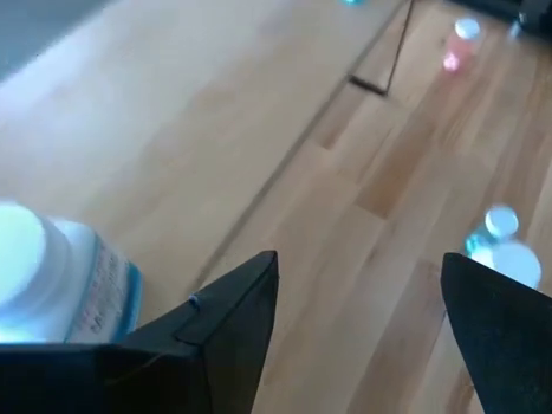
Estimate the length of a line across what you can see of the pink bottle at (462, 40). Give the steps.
Real span ≈ 6.6 cm
Edge pixels: (453, 71), (469, 18)
Span in the image = √((469 - 453)² + (71 - 18)²) = 55 px
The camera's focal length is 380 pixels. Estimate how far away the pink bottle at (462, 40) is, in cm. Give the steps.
Distance = focal length · real span / span in the image = 380 · 6.6 / 55 = 45.6 cm
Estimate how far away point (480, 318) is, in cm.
8.5
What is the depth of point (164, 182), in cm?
22.6
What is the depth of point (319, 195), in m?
0.40
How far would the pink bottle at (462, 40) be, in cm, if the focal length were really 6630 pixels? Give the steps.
Distance = focal length · real span / span in the image = 6630 · 6.6 / 55 = 795.6 cm
